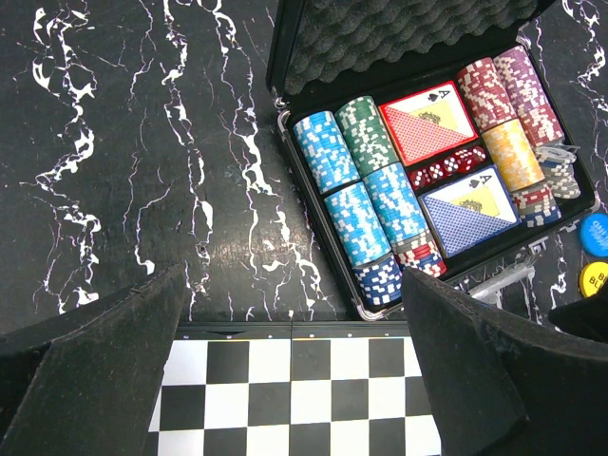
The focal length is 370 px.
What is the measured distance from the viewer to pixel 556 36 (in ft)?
1.50

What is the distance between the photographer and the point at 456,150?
382 millimetres

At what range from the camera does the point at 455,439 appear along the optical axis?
0.327ft

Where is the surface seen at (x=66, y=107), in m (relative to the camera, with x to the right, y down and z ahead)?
(-0.211, -0.113, 0.336)

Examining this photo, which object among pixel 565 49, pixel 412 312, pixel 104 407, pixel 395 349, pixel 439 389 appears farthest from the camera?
pixel 565 49

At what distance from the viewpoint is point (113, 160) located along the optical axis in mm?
338

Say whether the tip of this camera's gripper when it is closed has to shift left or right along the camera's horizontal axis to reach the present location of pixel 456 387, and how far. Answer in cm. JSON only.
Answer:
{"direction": "right", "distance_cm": 4.5}

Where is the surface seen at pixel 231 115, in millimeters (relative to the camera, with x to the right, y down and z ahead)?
(-65, -114, 365)

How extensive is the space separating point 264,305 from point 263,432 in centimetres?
10.7

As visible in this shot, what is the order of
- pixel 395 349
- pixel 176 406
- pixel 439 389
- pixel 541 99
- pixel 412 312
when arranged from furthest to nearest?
pixel 541 99, pixel 395 349, pixel 176 406, pixel 412 312, pixel 439 389

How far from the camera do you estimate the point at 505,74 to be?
0.39 m

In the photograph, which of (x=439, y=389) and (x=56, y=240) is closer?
(x=439, y=389)

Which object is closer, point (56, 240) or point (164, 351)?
point (164, 351)

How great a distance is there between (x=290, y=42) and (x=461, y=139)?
0.21 metres

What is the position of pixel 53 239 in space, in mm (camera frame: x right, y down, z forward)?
(-212, 8, 320)

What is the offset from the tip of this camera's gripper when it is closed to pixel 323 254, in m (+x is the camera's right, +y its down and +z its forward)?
(0.028, 0.004, 0.215)

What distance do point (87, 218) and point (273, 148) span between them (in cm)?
18.1

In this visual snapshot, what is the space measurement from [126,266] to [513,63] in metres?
0.43

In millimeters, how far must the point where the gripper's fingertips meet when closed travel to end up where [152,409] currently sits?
67

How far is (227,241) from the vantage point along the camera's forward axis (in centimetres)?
34.8

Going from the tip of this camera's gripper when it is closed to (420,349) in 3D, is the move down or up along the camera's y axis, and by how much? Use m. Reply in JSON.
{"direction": "down", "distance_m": 0.022}

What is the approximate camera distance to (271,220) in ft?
1.18

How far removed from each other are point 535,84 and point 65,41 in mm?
466

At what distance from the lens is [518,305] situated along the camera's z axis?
0.40 meters

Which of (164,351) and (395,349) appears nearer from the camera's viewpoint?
(164,351)

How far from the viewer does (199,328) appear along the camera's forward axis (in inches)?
12.33

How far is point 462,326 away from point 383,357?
0.865 feet
